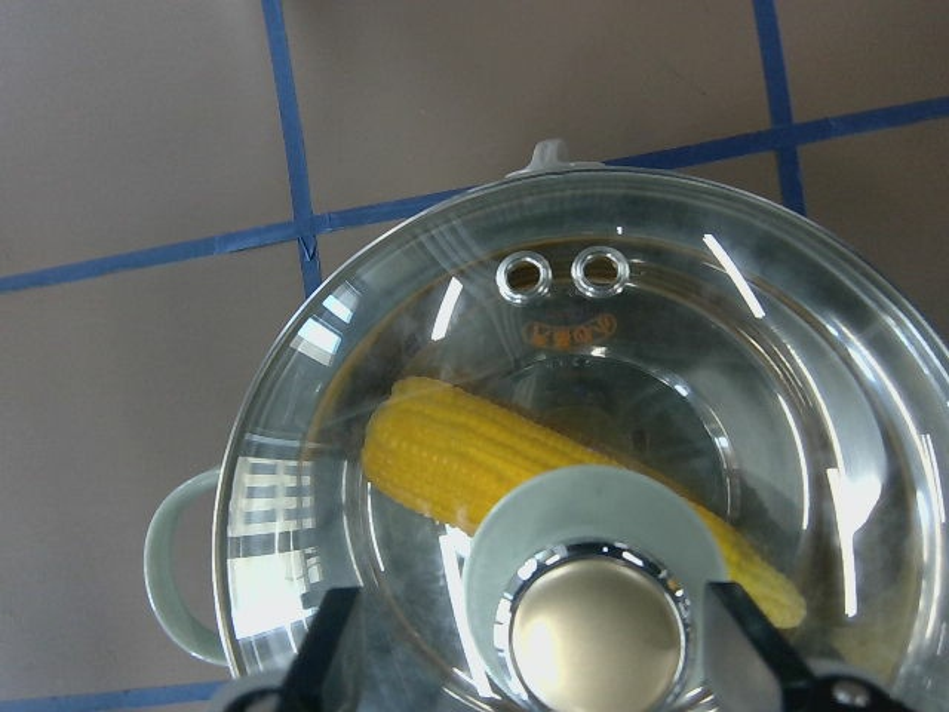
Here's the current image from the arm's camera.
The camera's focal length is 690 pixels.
Robot, how far are your fingertips from the lid @ (x=519, y=381)? -> 13.6 cm
